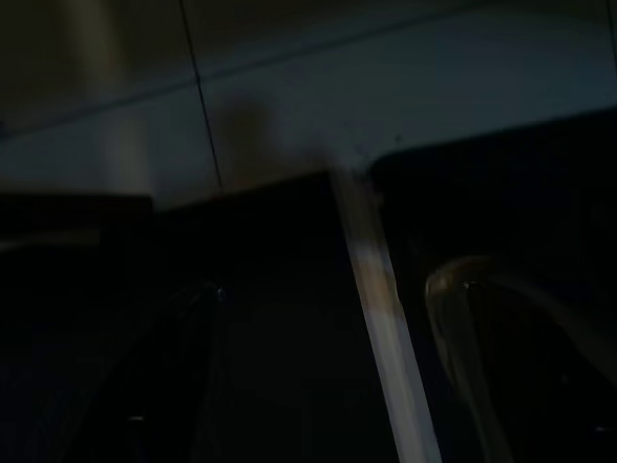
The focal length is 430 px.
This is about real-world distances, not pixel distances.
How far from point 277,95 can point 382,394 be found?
1.646 feet

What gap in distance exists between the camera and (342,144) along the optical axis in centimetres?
65.6

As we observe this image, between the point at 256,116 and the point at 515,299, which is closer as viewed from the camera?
the point at 515,299

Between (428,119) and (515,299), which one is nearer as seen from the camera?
(515,299)

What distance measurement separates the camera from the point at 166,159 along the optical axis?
0.705m

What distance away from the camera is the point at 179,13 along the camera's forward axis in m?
0.695

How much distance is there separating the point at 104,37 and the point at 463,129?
606 millimetres

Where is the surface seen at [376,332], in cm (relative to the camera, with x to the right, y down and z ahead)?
(10.6, 15.8, 66.4)

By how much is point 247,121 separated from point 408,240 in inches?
12.40

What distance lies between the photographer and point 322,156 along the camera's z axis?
0.661 metres

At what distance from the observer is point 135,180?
71.5cm

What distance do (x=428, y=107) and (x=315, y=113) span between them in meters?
0.170

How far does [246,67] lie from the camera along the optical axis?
679 mm

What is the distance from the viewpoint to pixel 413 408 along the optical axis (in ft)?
2.197

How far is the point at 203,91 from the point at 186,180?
145 millimetres

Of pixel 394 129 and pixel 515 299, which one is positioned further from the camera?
pixel 394 129

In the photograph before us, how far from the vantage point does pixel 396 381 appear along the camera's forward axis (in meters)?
0.667

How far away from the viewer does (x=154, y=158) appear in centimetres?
70.8

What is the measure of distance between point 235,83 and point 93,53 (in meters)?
0.259

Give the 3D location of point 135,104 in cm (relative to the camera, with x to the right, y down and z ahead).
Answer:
(-28.8, -21.2, 71.0)

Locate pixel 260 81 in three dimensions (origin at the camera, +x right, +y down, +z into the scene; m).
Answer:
(-0.075, -0.237, 0.676)
